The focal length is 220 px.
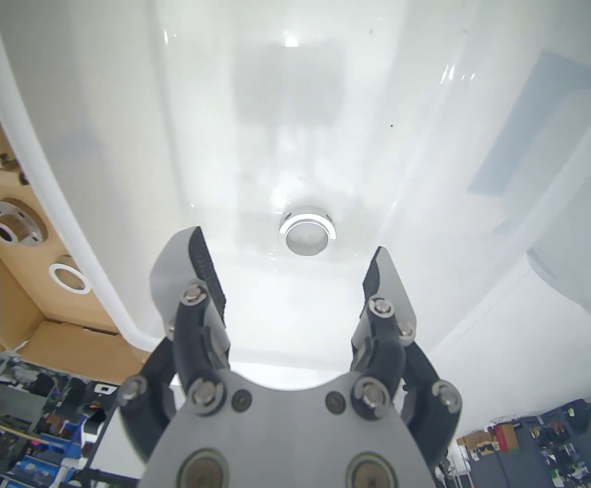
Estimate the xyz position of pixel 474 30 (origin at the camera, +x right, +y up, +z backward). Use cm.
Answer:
(10.4, 12.1, -10.7)

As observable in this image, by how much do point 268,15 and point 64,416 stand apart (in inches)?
160.84

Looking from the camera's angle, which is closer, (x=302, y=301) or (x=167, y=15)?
(x=167, y=15)

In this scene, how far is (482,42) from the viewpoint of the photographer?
0.360ft

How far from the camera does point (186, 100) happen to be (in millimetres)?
140

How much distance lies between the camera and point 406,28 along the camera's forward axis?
0.366ft

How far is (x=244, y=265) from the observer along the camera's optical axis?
230mm

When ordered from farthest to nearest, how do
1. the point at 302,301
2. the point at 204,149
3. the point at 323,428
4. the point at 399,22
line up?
the point at 302,301 → the point at 204,149 → the point at 399,22 → the point at 323,428

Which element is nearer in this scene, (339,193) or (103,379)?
(339,193)

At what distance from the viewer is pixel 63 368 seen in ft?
0.969

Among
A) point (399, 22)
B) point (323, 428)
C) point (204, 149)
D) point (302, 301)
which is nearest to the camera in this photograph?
point (323, 428)

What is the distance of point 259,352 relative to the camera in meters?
0.352

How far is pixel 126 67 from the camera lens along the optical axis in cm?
12.9

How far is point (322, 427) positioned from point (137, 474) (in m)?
0.805

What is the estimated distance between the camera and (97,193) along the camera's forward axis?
0.160m

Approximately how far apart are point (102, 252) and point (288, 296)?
182 millimetres

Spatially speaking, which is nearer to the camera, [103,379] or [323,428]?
[323,428]

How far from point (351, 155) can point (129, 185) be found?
17.9cm

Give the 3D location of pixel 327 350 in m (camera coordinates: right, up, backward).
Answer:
(0.060, -0.157, -0.334)

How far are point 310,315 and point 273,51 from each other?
0.256m

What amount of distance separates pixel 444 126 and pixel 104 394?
3769mm

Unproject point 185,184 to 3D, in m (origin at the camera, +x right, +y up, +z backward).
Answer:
(-0.083, 0.051, -0.177)

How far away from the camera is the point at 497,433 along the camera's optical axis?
3804 millimetres
